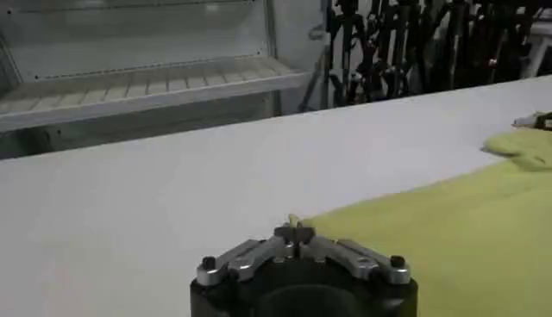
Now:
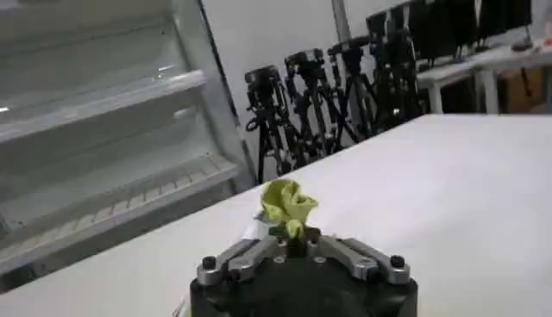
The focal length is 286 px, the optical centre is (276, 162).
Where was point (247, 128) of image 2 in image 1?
[310, 36]
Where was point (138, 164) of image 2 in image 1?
[177, 43]
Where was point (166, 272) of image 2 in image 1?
[286, 190]
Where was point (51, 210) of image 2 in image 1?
[70, 72]
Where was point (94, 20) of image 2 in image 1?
out of view
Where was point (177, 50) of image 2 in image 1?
out of view
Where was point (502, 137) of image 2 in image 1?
out of view
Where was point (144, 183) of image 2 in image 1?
[182, 68]
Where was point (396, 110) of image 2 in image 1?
[493, 61]
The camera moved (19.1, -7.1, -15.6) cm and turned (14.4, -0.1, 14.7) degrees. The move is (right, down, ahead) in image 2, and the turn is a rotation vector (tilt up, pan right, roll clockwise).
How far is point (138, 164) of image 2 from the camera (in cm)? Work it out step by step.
Same point in image 1: (177, 43)
Lens distortion: small
Corrected for the turn = (177, 43) rotated by (-14.4, 0.1, -14.7) degrees = (167, 147)
Parallax in x = 167 - 138 = 29 px
Pixels from centre = 167 - 276 = -109 px
Depth = (focal length × move right - pixels from centre × move ahead) / parallax = (286 × 19.1 - (-109) × (-15.6)) / 29 = (5462.6 - 1700.4) / 29 = 3762.2 / 29 = 129.7 cm
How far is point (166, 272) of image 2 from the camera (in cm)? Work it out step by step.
Same point in image 1: (286, 190)
Lens distortion: small
Corrected for the turn = (286, 190) rotated by (-14.4, 0.1, -14.7) degrees = (304, 261)
Parallax in x = 304 - 166 = 138 px
Pixels from centre = 304 - 276 = 28 px
Depth = (focal length × move right - pixels from centre × move ahead) / parallax = (286 × 19.1 - 28 × (-15.6)) / 138 = (5462.6 - (-436.8)) / 138 = 5899.4 / 138 = 42.7 cm
